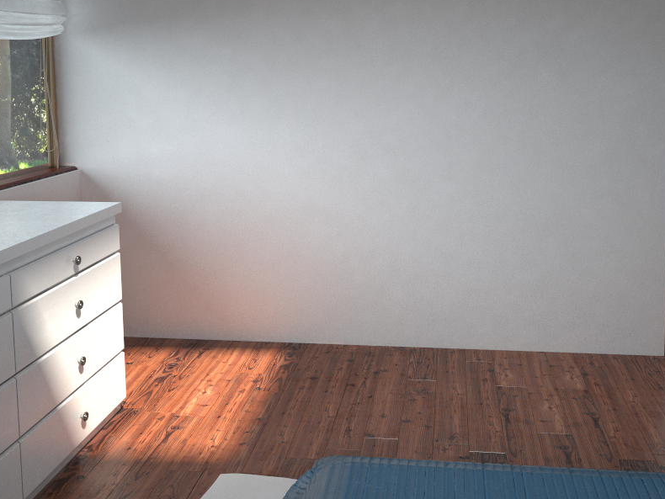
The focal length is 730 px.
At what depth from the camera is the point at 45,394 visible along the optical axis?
260 cm

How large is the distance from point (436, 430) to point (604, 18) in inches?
79.3

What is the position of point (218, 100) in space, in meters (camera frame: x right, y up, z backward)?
(-0.58, 0.76, -3.71)

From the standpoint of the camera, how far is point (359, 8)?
349 cm

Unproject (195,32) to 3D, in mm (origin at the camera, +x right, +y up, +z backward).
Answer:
(-696, 1097, -3642)

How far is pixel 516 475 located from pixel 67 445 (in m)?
1.59

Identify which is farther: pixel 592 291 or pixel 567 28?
pixel 592 291

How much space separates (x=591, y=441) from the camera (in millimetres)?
2890

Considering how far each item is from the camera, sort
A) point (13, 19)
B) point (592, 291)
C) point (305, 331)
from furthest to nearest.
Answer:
point (305, 331)
point (592, 291)
point (13, 19)

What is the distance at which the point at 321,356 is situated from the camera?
3.77m

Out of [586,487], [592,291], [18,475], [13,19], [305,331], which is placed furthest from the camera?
[305,331]

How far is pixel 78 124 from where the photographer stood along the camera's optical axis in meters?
3.86

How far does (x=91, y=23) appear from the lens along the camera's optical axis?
12.2ft

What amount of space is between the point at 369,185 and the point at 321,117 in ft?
1.38

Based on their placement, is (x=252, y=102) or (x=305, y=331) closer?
(x=252, y=102)

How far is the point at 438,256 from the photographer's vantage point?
3721mm

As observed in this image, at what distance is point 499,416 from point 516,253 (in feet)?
2.92

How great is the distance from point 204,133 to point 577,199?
6.24ft

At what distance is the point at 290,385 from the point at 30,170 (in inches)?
65.5

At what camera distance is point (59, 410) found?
106 inches

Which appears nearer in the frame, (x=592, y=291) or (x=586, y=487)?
(x=586, y=487)

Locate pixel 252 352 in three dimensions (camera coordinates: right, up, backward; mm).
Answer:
(-403, -509, -3846)

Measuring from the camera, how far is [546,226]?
142 inches
